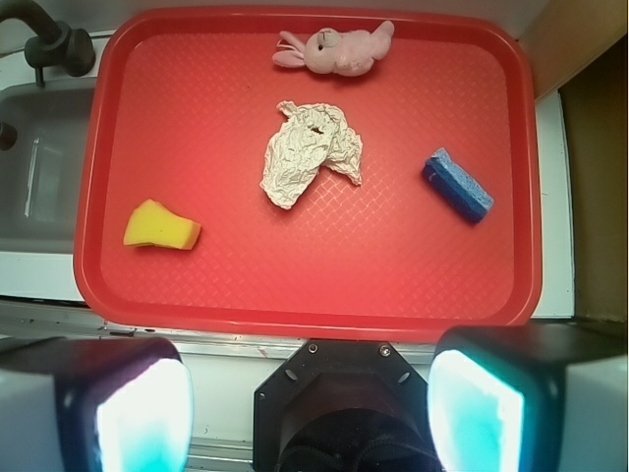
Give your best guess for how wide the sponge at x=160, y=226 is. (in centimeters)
3.6 centimeters.
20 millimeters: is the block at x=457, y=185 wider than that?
Yes.
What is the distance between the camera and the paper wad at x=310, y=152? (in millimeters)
293 millimeters.
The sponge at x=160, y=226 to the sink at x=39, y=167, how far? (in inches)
6.5 inches.
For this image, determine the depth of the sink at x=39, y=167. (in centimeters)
32.1 centimeters.
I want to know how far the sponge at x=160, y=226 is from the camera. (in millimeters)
289 millimeters.
